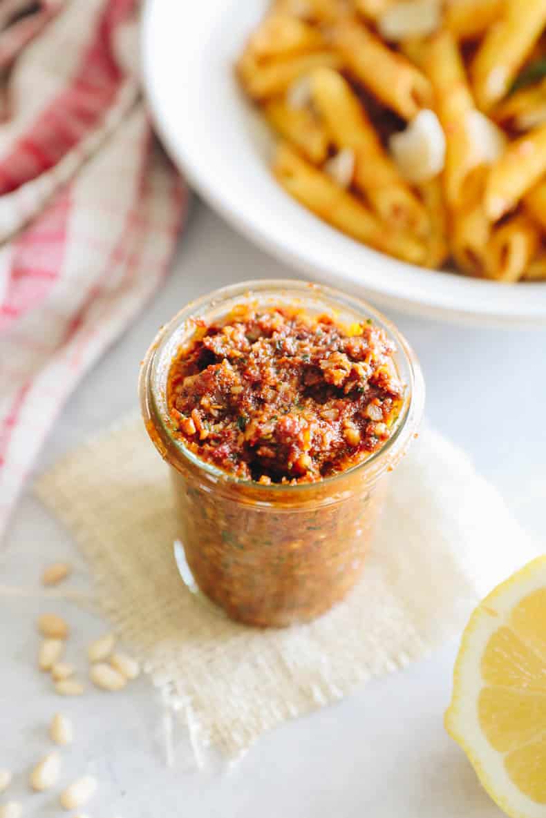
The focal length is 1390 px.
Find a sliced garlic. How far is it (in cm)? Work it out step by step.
Location: (420, 148)
Endpoints: (412, 181), (427, 108)
Span in the image = √((427 - 412)² + (181 - 108)²) = 75 px
Real span ≈ 2.2 cm
Depth = focal length × real span / span in the image = 1390 × 2.2 / 75 = 40.8 cm
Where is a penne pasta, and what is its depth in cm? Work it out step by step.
Location: (452, 111)
Endpoints: (442, 31), (458, 204)
Span in the image = √((458 - 442)² + (204 - 31)²) = 174 px
Real span ≈ 5.2 cm
Depth = focal length × real span / span in the image = 1390 × 5.2 / 174 = 41.5 cm
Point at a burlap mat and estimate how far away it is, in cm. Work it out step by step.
Location: (298, 659)
Endpoints: (98, 586), (532, 553)
Span in the image = √((532 - 98)² + (586 - 553)²) = 435 px
Real span ≈ 11.9 cm
Depth = focal length × real span / span in the image = 1390 × 11.9 / 435 = 38.0 cm
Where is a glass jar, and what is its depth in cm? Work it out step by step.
Location: (275, 520)
Endpoints: (265, 282), (280, 626)
Span in the image = √((280 - 265)² + (626 - 282)²) = 344 px
Real span ≈ 8.5 cm
Depth = focal length × real span / span in the image = 1390 × 8.5 / 344 = 34.3 cm
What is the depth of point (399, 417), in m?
0.333
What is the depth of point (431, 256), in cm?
41.8
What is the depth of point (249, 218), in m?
0.405
